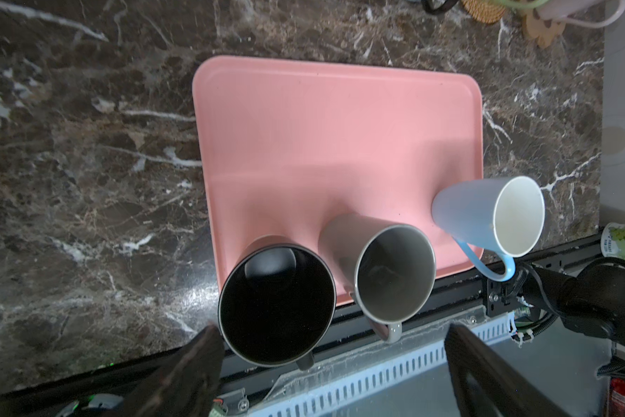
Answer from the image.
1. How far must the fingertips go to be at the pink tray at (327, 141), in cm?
About 23.0 cm.
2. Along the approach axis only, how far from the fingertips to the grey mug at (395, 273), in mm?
About 134 mm.
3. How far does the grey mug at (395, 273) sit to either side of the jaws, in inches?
2.6 in right.
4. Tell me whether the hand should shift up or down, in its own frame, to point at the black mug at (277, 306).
Down.
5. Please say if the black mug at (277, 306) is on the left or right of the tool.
Left.
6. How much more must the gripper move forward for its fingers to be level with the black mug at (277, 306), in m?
About 0.122 m.
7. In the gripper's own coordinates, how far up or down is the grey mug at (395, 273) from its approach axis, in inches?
3.4 in down.
